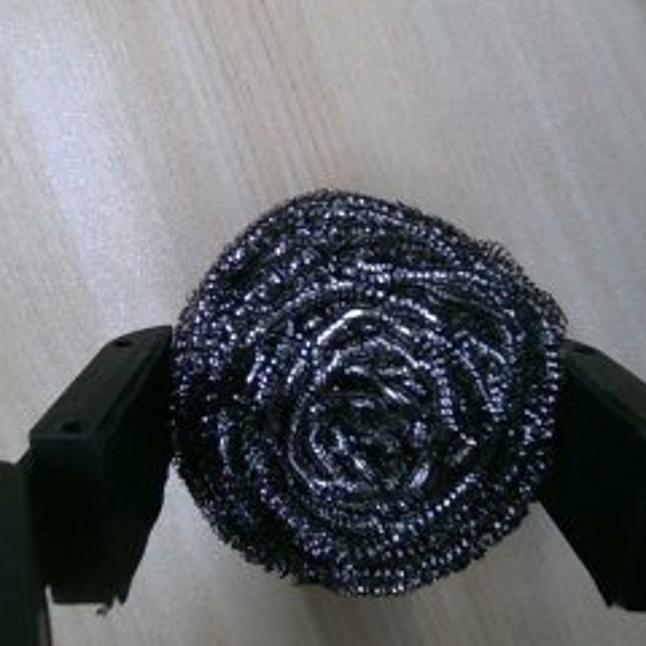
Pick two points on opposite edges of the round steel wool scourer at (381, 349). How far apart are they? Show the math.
Actual span: about 4.7 cm
Endpoints: (288, 573), (436, 218)
Span in the image = sqrt((436 - 288)^2 + (573 - 218)^2) = 385 px
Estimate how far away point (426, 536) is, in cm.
6.8
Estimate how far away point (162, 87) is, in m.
0.11
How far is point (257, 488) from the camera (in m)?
0.07
